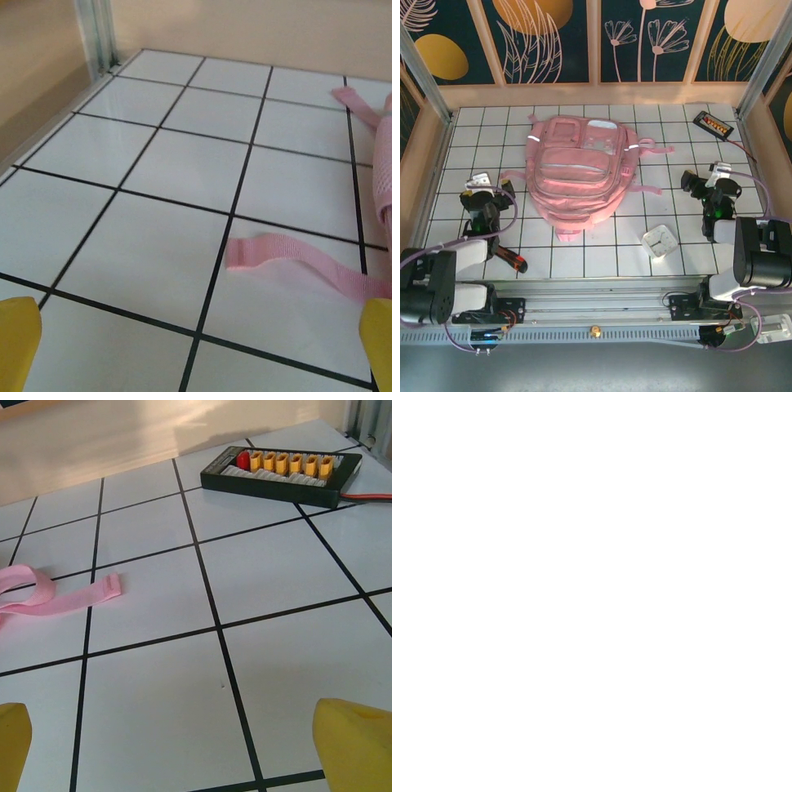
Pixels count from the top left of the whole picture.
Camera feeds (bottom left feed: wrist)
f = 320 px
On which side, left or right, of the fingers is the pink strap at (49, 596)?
left
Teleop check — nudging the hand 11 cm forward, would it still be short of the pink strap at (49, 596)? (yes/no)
Yes
